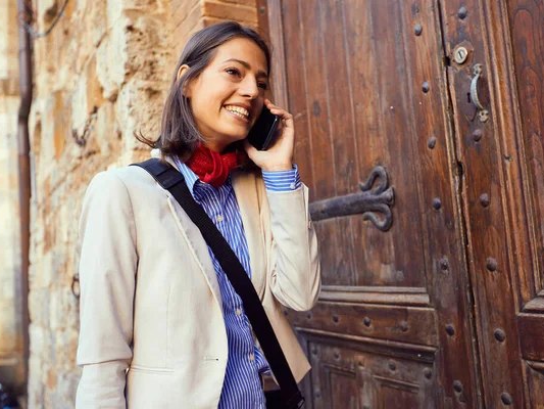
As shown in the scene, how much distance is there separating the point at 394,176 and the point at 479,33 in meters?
0.52

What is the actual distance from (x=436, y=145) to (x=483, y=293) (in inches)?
18.3

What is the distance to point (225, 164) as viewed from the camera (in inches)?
51.2

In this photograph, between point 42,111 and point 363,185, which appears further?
point 42,111

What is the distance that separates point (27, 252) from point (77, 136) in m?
2.56

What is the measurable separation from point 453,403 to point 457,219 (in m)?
0.56

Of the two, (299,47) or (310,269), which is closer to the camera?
(310,269)

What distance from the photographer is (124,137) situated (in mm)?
2405

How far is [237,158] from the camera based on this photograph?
1.36m

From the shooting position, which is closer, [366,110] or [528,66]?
[528,66]

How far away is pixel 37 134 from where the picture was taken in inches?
185

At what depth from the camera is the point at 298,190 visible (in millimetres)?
1287

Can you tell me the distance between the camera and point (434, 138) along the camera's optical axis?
61.5 inches

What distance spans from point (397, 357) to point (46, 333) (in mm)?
3440

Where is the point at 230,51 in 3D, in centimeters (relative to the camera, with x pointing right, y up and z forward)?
(-11, 40, 132)

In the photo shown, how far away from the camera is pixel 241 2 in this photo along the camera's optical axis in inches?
92.0

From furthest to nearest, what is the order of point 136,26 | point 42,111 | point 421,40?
point 42,111
point 136,26
point 421,40

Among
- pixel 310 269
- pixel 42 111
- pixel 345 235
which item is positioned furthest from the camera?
pixel 42 111

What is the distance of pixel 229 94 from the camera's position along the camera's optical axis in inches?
50.9

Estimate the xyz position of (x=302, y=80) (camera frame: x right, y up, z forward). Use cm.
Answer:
(13, 54, 217)

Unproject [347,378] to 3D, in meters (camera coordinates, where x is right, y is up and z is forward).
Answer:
(0.29, -0.68, 1.96)

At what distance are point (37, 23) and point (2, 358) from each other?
4.68 metres

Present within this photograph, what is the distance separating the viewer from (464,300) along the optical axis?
1481mm
